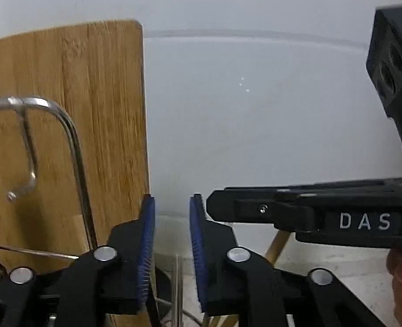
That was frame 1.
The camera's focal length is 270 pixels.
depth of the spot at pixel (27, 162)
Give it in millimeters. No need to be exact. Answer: 171
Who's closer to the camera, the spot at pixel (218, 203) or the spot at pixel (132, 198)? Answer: spot at pixel (218, 203)
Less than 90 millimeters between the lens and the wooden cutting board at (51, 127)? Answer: no
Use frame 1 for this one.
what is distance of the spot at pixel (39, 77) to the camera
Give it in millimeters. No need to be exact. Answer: 151
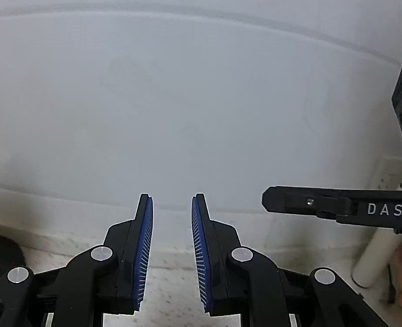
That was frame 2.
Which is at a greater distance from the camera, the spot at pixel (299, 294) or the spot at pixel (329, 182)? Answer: spot at pixel (329, 182)
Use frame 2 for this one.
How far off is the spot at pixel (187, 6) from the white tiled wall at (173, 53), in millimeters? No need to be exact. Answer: 67
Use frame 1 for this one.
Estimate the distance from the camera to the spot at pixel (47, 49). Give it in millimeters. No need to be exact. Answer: 146
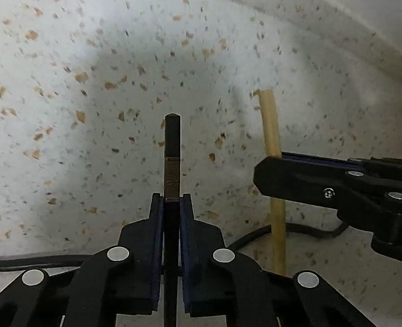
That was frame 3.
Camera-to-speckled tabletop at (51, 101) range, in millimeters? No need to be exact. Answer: 138
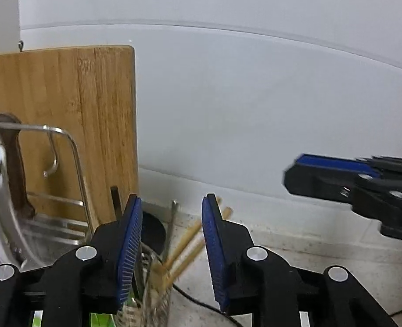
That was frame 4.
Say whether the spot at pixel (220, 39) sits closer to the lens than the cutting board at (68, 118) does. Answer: no
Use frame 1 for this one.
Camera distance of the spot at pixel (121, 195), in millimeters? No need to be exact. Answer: 192
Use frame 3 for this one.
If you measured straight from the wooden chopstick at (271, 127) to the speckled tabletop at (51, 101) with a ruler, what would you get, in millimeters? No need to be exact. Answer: 124
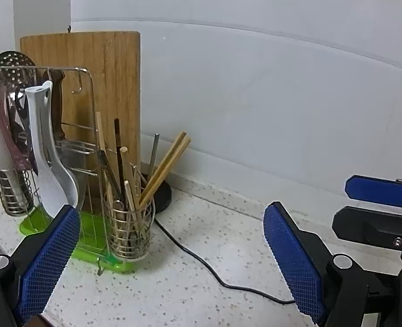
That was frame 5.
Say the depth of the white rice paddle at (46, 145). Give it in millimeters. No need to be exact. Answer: 316
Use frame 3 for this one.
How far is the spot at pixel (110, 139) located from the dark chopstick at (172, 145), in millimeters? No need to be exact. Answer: 46
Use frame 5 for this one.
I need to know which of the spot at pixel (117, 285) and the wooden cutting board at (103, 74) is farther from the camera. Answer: spot at pixel (117, 285)
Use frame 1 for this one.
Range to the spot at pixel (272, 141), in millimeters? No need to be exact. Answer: 408
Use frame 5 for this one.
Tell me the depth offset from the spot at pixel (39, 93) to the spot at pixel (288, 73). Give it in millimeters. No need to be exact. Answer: 225
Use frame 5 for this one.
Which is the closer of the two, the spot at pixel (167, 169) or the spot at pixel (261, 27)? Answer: spot at pixel (167, 169)
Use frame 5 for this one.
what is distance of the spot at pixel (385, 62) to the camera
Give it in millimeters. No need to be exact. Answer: 400
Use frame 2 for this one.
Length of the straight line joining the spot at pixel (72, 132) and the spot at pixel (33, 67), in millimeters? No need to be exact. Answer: 119
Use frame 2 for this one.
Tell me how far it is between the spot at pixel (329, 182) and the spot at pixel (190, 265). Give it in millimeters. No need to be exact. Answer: 299
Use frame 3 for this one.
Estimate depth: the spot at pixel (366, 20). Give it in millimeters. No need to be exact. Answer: 223
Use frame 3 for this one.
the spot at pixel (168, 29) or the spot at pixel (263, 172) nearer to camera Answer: spot at pixel (263, 172)
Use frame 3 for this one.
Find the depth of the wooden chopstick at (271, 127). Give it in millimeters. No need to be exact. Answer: 131
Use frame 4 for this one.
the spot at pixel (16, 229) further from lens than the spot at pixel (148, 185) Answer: no
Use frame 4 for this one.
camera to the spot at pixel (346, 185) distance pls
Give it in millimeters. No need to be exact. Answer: 134
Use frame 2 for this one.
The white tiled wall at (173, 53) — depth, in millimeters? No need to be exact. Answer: 344
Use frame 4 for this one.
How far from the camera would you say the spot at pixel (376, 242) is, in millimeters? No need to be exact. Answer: 519
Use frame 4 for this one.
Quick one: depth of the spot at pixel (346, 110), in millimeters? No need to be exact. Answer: 408
